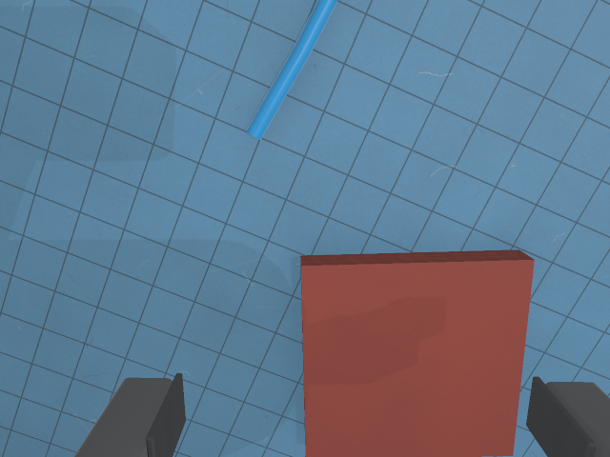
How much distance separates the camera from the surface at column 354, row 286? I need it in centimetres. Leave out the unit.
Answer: 14.1
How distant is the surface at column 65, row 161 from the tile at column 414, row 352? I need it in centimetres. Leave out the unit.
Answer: 12.1
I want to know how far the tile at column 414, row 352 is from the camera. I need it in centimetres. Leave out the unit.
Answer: 14.7
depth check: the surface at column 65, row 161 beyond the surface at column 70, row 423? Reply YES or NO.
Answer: NO
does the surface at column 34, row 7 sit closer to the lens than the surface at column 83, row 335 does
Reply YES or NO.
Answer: YES
